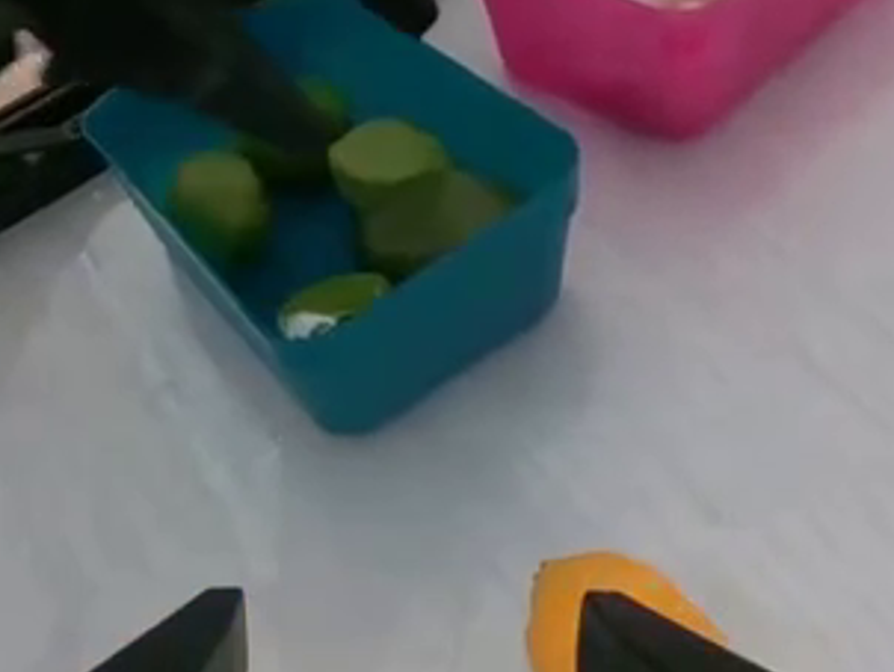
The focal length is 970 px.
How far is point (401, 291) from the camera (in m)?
0.304
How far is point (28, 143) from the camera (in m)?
0.464
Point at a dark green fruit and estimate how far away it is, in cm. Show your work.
Location: (217, 196)
Opposite edges: (185, 160), (260, 248)
Apparent span = √((260 - 185)² + (248 - 160)²) = 116 px
Physical span ≈ 4.9 cm
Depth = focal length · physical span / apparent span = 970 · 4.9 / 116 = 41.0 cm
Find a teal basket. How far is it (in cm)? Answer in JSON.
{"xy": [362, 374], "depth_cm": 32.4}
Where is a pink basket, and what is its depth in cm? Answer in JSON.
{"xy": [658, 66], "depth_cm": 36.8}
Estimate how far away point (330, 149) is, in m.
0.393
